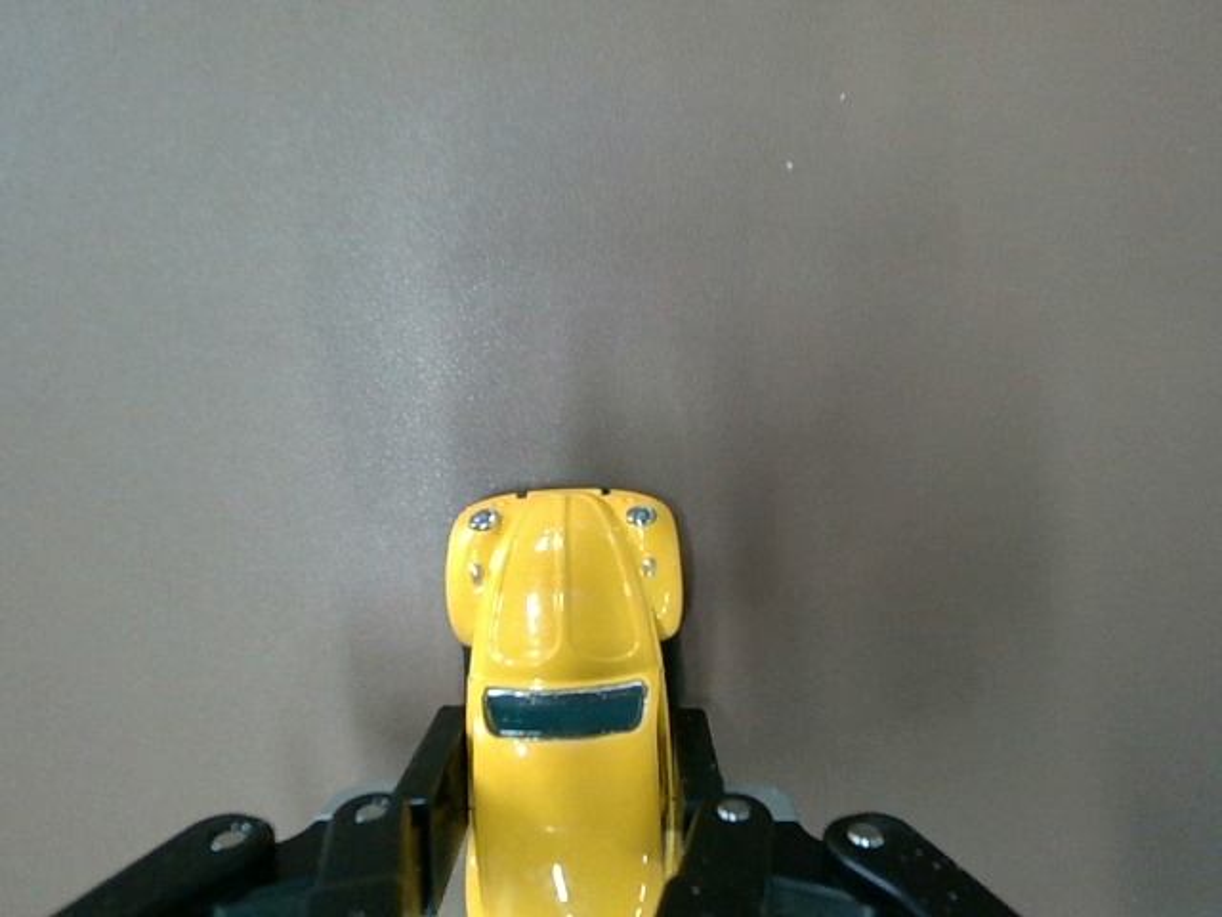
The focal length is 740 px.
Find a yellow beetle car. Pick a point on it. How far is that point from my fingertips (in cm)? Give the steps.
Where the fingertips would meet: at (570, 746), depth ~ 16.4 cm
Yellow beetle car: at (562, 577), depth ~ 13.6 cm
Forward = object depth - fingertip depth = 13.6 - 16.4 = -2.8 cm
Right of the fingertips ~ 0.0 cm
Down from the fingertips ~ -4.2 cm
Total distance = sqrt(forward**2 + right**2 + down**2) = sqrt((-2.8)**2 + 0.0**2 + (-4.2)**2) = 5.0 cm
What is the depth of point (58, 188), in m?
0.15
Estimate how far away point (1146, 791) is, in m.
0.17
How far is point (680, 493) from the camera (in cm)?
16.0
